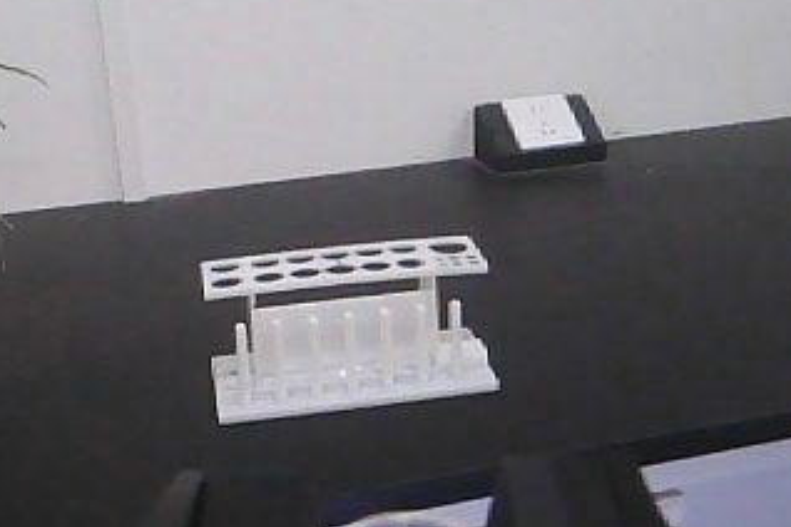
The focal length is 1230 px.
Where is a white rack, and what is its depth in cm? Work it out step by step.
Position in the image: (364, 349)
Endpoints: (340, 246), (360, 406)
Apparent span = √((360 − 340)² + (406 − 246)²) = 161 px
Real span ≈ 12.8 cm
Distance from the camera = focal length × real span ÷ apparent span = 1230 × 12.8 ÷ 161 = 97.8 cm
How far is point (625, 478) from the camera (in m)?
0.108
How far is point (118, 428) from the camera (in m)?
0.908
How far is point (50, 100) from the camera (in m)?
1.381
